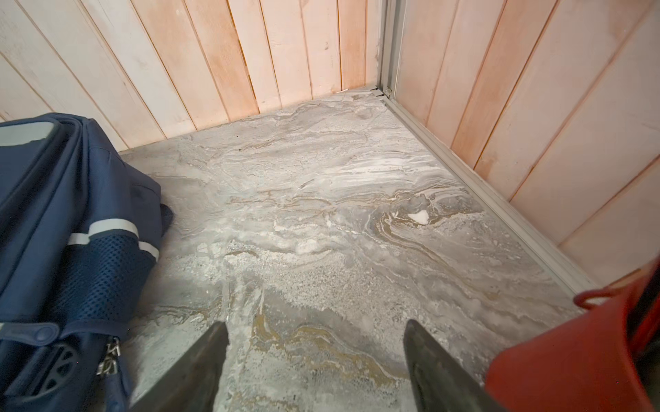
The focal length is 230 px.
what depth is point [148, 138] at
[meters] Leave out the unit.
0.479

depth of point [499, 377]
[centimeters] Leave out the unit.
14.7

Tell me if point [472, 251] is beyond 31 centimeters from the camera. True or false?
False.

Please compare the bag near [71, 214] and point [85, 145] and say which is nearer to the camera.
bag near [71, 214]

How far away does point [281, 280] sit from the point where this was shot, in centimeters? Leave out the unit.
23.3

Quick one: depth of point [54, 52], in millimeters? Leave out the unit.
364

